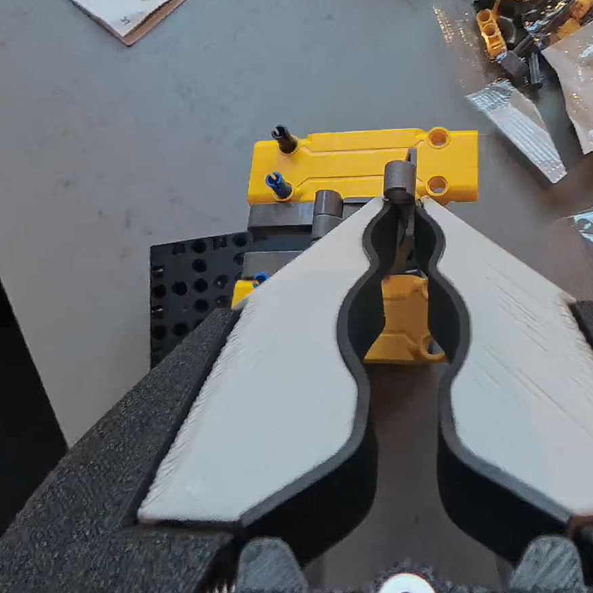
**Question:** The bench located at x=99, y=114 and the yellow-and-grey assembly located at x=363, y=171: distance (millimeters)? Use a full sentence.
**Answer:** The vector from the bench located at x=99, y=114 to the yellow-and-grey assembly located at x=363, y=171 has a length of 173 mm.

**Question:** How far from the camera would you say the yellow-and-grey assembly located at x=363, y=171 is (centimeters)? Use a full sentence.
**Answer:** The z-distance from the camera to the yellow-and-grey assembly located at x=363, y=171 is 16.4 cm.

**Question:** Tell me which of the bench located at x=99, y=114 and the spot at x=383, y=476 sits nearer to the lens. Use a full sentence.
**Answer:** Checking the bench located at x=99, y=114 against the spot at x=383, y=476, the one with less depth is the spot at x=383, y=476.

